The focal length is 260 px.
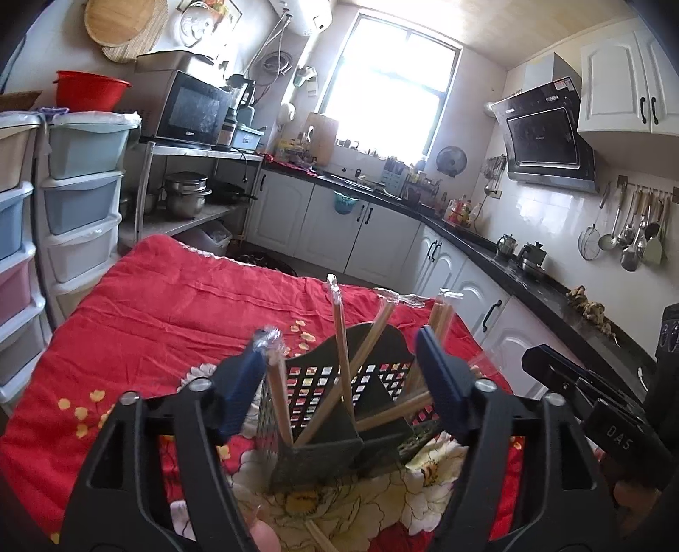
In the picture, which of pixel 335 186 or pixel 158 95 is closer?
pixel 158 95

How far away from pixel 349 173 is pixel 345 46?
1.408 m

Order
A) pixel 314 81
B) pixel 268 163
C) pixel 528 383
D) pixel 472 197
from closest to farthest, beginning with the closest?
pixel 528 383
pixel 268 163
pixel 314 81
pixel 472 197

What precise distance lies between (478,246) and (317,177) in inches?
46.49

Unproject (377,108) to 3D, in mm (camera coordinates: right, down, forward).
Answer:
(366, -1558, 2151)

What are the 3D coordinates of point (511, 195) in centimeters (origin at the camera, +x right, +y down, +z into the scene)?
(131.0, -57.6, 162.0)

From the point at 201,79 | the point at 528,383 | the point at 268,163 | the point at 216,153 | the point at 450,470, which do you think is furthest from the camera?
the point at 268,163

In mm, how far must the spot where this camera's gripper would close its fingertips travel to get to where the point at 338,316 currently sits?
25

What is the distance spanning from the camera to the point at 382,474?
0.705ft

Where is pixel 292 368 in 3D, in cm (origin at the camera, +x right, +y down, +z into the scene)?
(-3.9, 8.1, 20.5)

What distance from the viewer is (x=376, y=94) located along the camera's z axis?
210.9 cm

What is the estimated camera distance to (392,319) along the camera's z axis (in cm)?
53.9

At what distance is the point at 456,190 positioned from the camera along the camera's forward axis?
2225mm

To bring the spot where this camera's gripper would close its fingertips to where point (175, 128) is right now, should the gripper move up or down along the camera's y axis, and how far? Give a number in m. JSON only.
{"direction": "up", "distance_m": 0.560}

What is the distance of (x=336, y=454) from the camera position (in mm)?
165

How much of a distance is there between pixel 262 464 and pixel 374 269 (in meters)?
1.881

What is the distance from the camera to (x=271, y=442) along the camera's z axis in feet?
0.522

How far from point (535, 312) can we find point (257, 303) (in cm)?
70.8

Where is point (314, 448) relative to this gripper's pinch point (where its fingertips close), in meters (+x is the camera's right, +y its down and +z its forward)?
(-0.017, 0.086, 0.018)

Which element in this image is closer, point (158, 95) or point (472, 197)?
point (158, 95)

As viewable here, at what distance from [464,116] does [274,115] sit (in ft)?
5.864

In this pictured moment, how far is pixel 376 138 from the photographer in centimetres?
224.1

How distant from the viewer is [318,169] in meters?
2.251

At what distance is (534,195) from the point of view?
1332 mm

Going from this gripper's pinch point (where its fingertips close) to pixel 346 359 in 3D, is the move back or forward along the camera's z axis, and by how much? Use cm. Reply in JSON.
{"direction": "forward", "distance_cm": 3.8}

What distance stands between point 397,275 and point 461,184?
1131mm

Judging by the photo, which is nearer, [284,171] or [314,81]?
[284,171]
